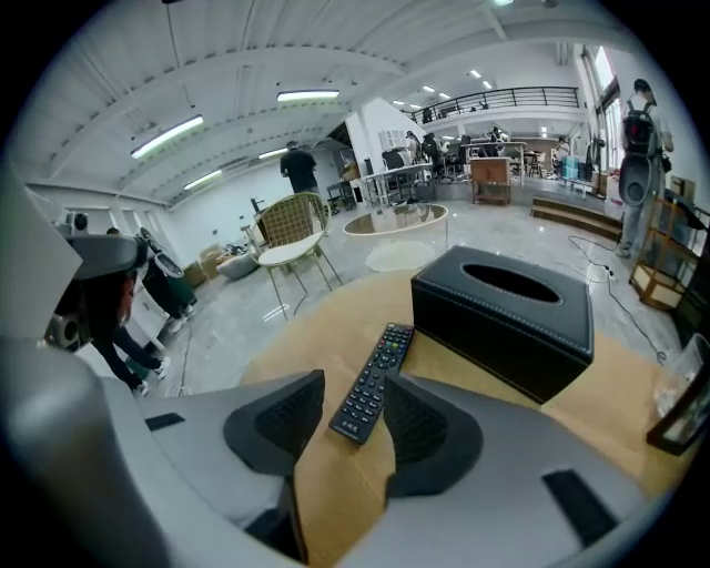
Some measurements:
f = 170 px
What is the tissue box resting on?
The tissue box is on the wooden table.

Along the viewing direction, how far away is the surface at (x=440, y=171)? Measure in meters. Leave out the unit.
3.239

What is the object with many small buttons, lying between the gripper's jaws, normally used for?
Controlling a TV or similar device

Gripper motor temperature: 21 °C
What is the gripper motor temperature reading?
The gripper motor temperature is 21 °C.

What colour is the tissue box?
The tissue box is black.

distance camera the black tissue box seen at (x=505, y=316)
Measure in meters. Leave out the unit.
0.121

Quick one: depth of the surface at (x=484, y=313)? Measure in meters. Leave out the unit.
0.139

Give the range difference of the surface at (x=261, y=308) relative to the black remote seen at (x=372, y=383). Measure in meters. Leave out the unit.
1.206

